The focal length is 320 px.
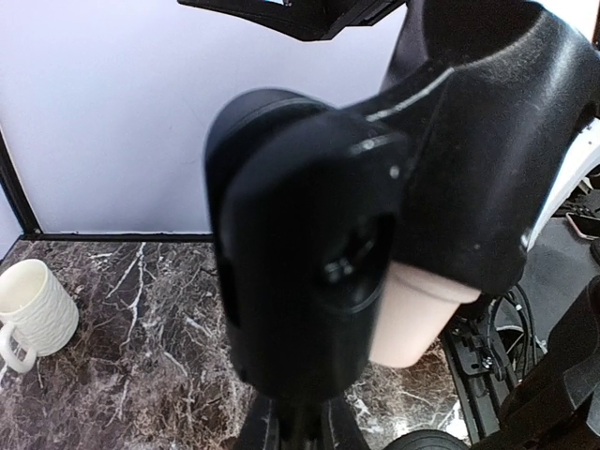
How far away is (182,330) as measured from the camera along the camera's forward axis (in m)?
0.354

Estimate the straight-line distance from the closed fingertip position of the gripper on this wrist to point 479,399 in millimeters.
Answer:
305

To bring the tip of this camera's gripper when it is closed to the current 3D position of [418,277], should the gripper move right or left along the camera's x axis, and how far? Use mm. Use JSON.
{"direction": "right", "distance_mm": 22}

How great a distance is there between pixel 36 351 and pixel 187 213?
333 millimetres

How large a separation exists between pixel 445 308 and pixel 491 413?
328 millimetres

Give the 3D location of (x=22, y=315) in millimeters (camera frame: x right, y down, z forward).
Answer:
(-299, 99, 258)

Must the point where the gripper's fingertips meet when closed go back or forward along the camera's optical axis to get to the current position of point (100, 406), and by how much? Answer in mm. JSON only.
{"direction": "forward", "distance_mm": 173}

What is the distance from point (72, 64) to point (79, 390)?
0.446 m

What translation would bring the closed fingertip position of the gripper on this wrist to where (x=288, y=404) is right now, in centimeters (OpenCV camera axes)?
(-0.3, -1.4, -2.7)

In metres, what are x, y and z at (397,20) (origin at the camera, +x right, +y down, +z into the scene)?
(0.139, -0.273, 0.351)

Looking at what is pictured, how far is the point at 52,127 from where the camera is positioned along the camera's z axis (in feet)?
1.374

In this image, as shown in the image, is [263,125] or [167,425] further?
[167,425]

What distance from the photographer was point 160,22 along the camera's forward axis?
1.125 feet

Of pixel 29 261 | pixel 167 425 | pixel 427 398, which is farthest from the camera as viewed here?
pixel 29 261

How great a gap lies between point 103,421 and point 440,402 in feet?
1.166

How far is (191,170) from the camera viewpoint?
48.6 centimetres

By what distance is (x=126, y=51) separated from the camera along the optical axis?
14.27 inches

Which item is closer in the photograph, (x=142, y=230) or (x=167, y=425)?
(x=167, y=425)

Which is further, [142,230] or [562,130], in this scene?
[142,230]

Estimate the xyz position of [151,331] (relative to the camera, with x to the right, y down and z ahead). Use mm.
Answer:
(-170, 127, 349)

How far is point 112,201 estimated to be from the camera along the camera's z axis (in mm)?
516

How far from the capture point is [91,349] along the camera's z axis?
1.046ft

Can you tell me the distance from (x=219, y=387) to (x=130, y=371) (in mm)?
106

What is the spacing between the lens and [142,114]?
425 millimetres

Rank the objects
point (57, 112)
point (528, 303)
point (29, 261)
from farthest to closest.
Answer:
1. point (57, 112)
2. point (528, 303)
3. point (29, 261)

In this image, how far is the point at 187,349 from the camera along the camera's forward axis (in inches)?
13.16

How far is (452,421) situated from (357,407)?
0.343 feet
